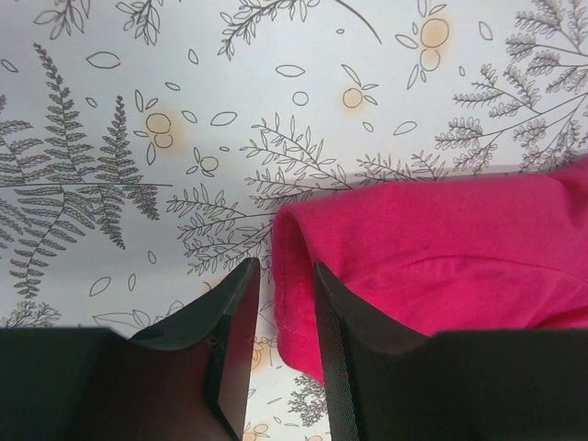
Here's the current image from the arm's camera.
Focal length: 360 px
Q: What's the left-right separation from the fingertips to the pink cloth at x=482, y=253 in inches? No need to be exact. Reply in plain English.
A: Estimate: 4 in right.
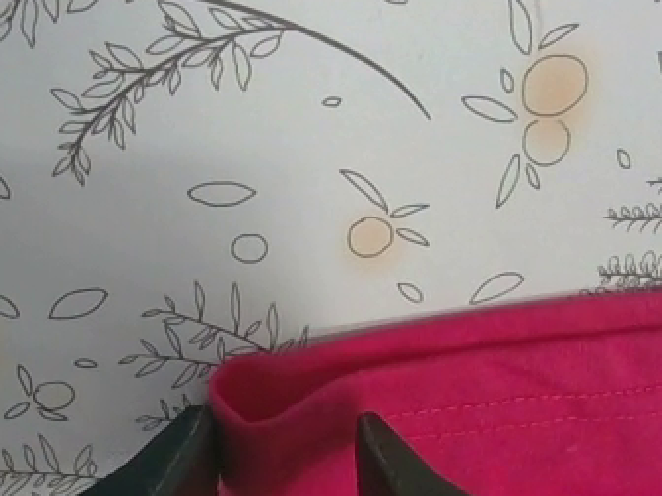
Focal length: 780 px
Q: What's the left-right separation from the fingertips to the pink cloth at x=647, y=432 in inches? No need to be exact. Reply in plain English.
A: Estimate: 3 in right.
